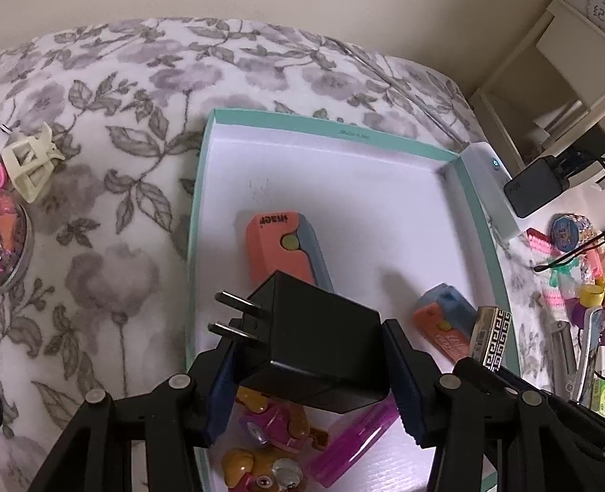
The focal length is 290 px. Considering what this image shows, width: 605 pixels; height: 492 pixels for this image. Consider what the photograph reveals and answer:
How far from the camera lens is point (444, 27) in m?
0.326

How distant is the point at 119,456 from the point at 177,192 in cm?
16.3

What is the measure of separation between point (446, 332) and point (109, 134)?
28.6 cm

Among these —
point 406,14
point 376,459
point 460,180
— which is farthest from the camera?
point 406,14

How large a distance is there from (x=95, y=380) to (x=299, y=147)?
8.48 inches

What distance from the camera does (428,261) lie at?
8.45 inches

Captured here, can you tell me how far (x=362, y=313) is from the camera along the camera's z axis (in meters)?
0.104

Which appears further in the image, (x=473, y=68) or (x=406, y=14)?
(x=473, y=68)

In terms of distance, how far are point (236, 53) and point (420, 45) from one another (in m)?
0.299

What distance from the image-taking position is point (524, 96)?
425mm

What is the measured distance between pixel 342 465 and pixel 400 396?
0.282ft

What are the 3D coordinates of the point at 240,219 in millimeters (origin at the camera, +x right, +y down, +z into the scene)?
(-40, -17, 185)

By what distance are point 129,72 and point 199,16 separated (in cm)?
15.4

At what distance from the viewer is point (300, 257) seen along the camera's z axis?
164 millimetres

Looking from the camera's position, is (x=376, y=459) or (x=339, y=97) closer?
(x=376, y=459)

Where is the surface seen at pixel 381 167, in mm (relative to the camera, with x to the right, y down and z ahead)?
(68, -68, 241)

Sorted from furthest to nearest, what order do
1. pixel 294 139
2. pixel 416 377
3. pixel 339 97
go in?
pixel 339 97 → pixel 294 139 → pixel 416 377

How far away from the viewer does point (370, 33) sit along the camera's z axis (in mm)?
345

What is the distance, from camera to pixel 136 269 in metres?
0.155

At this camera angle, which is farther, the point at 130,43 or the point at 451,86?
the point at 451,86

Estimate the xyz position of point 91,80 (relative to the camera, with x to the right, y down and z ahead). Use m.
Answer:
(-0.209, -0.162, 0.198)

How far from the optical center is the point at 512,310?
0.747ft

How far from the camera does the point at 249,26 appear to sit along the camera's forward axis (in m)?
0.292
